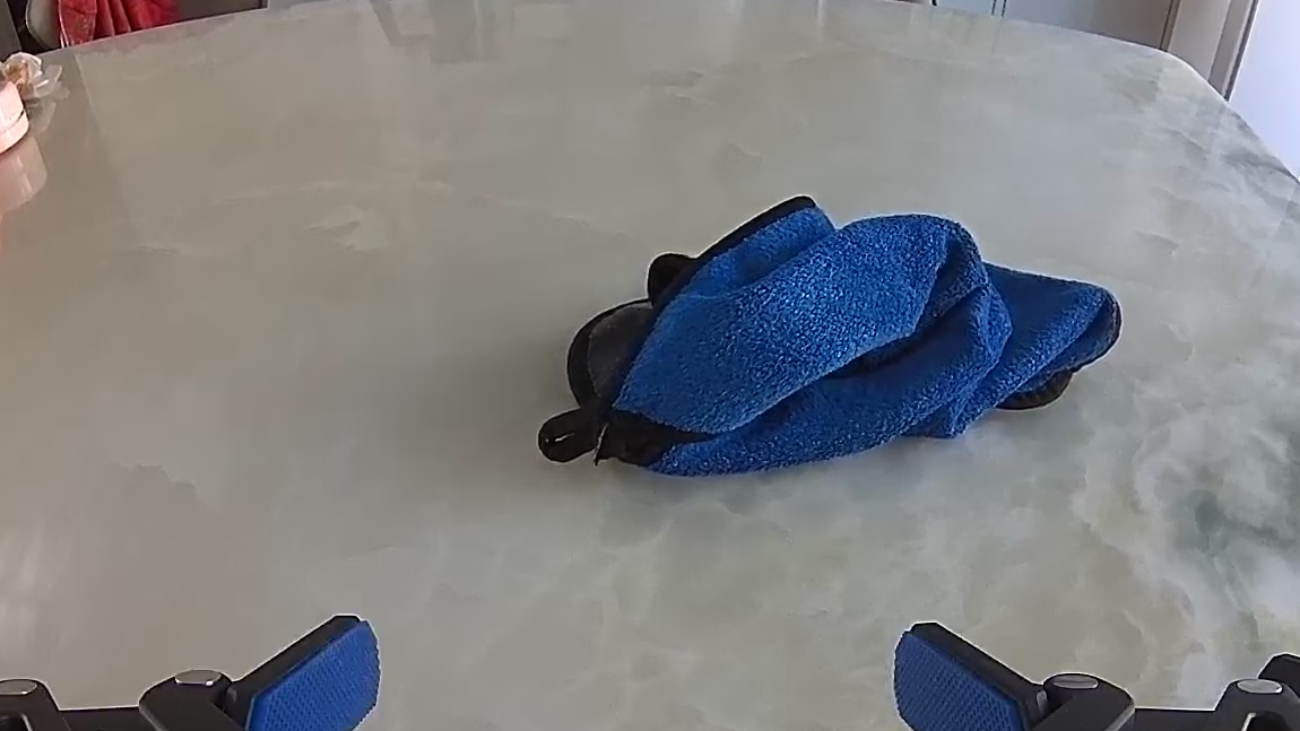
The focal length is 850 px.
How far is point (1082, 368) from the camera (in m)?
0.377
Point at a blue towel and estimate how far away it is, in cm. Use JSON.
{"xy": [811, 339], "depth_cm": 30.0}
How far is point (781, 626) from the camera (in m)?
0.289
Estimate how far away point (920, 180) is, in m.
0.496
